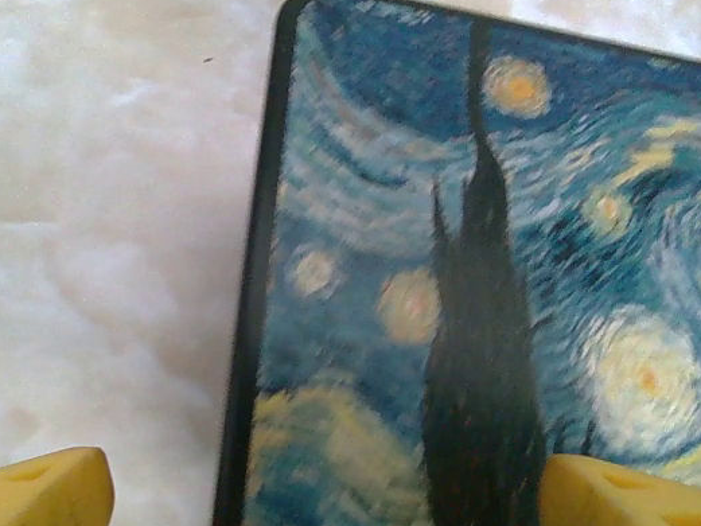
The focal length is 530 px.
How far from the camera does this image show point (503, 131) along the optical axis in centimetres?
12.8

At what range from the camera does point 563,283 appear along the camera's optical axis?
0.12 metres

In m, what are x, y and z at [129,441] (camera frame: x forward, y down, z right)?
(0.165, 0.058, -0.072)

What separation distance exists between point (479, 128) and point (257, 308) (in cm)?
6.7

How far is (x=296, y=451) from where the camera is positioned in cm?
9.6

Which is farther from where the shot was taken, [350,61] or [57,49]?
[57,49]

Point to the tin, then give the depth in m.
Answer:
(466, 295), 0.113 m

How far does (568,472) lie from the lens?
0.281 feet

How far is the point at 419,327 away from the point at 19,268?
0.14 meters

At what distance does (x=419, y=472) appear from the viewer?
0.328ft

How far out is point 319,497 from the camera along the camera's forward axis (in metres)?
0.10

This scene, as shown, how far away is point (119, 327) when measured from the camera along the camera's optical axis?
17.5 cm

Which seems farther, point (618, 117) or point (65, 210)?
point (65, 210)

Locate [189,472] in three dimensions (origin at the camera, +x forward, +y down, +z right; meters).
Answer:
(0.167, 0.068, -0.053)

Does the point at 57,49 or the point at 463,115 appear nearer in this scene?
the point at 463,115

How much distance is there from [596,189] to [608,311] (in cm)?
3.0

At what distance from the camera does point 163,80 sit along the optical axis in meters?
0.21

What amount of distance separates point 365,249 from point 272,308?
0.02 m
